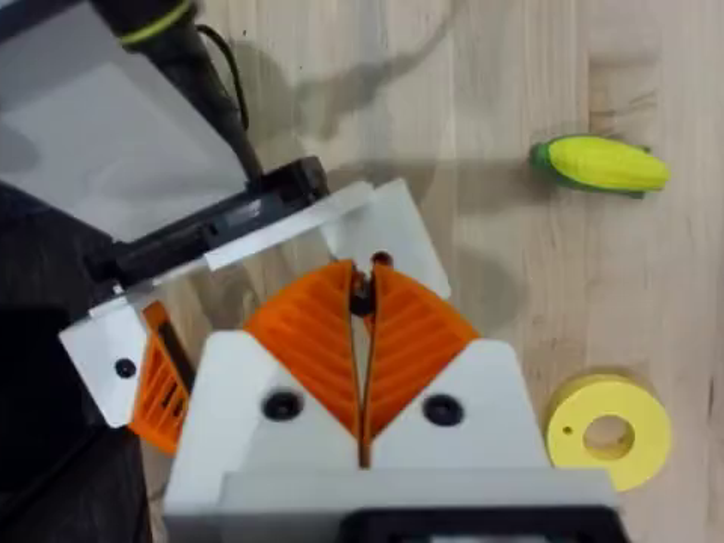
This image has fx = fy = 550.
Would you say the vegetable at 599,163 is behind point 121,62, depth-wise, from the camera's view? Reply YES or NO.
YES
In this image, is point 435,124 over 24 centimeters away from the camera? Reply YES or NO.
YES
